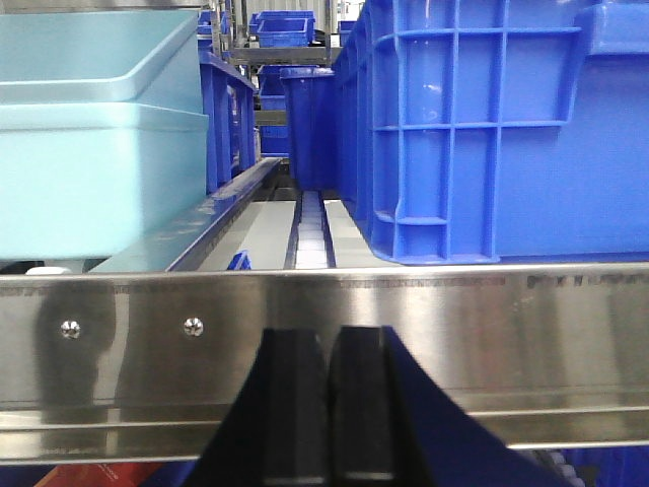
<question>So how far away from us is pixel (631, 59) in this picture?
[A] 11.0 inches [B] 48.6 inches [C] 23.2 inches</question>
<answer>[A]</answer>
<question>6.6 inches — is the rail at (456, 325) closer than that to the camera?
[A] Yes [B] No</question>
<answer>[B]</answer>
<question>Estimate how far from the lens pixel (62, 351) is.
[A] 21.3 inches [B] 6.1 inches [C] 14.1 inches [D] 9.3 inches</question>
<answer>[D]</answer>
